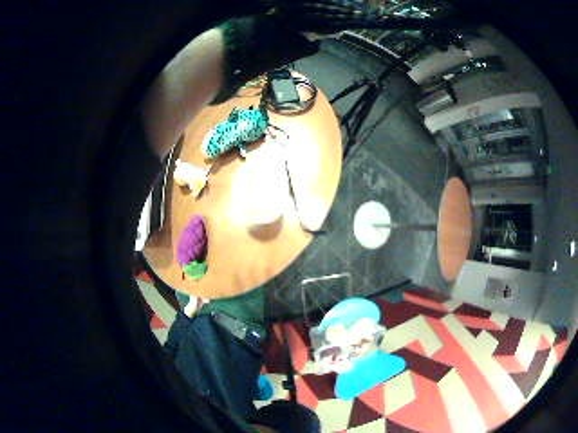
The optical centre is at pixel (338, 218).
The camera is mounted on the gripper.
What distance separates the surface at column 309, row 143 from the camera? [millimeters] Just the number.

348

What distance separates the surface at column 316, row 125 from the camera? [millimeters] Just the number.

354

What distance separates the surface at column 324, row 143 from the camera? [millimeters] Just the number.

364

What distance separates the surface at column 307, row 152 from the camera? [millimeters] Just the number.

347

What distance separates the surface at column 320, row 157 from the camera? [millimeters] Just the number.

360

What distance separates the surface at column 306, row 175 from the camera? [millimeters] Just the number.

347

